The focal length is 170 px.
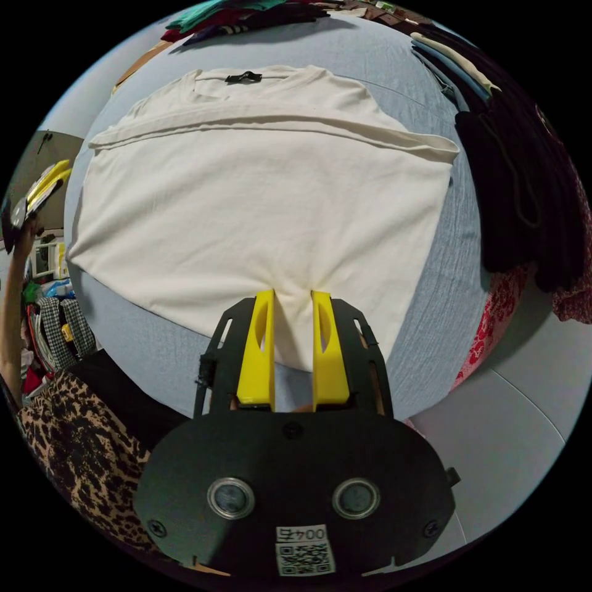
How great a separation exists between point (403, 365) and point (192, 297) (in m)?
0.32

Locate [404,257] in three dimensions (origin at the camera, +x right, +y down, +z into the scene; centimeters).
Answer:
(12.8, -5.3, 17.9)

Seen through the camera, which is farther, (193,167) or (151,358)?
(151,358)

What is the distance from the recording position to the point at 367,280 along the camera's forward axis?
0.19m

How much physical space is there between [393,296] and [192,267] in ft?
0.83

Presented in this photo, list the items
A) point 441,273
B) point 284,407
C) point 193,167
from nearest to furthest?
point 193,167, point 441,273, point 284,407

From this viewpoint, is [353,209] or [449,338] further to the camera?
[449,338]

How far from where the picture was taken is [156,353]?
22.3 cm

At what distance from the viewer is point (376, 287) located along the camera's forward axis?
0.19 metres

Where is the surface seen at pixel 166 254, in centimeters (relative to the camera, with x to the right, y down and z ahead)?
(-17.3, -6.1, 18.2)

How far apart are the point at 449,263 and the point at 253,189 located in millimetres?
278

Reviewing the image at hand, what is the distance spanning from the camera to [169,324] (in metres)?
0.21

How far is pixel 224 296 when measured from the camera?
0.20m

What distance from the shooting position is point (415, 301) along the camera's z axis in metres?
0.20

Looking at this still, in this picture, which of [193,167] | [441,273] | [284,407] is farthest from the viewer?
[284,407]

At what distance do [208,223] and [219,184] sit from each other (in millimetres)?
49

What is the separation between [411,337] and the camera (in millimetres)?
214

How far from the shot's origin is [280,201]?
0.547 ft

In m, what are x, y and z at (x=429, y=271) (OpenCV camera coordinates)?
(0.178, -0.040, 0.189)

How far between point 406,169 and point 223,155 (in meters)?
0.22

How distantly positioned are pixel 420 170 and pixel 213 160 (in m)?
0.26

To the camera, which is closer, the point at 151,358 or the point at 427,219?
the point at 427,219

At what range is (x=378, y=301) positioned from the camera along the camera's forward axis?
0.636 ft
